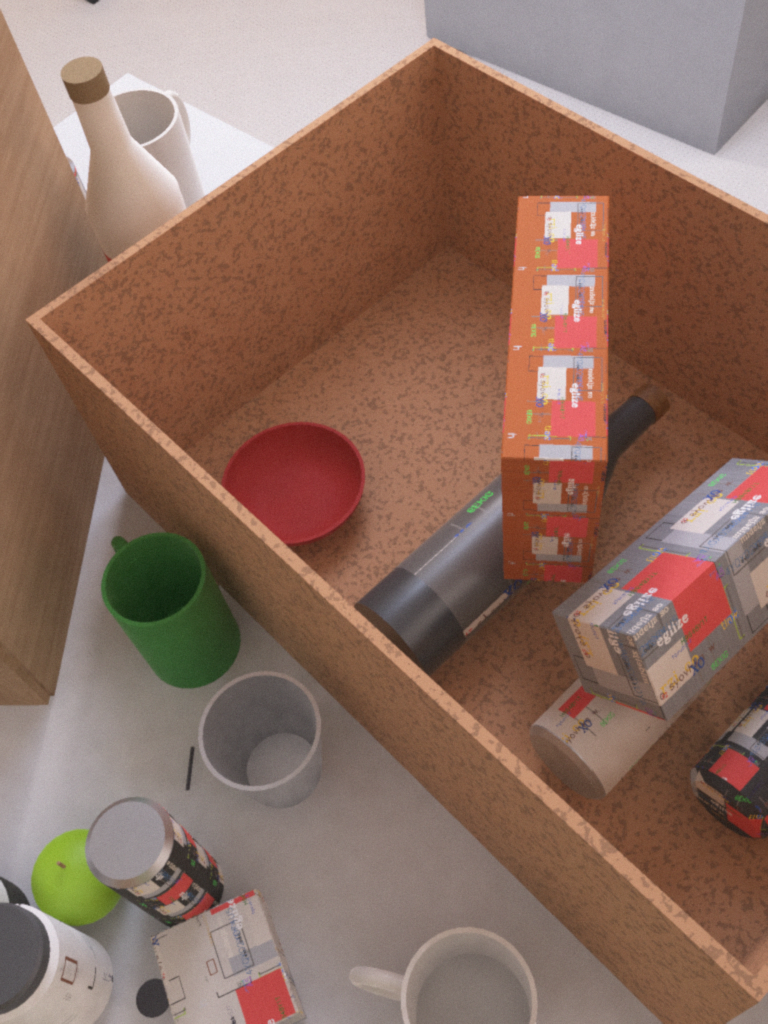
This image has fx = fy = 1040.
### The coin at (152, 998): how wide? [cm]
2.0 cm

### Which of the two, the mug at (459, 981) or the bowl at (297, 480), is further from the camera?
the bowl

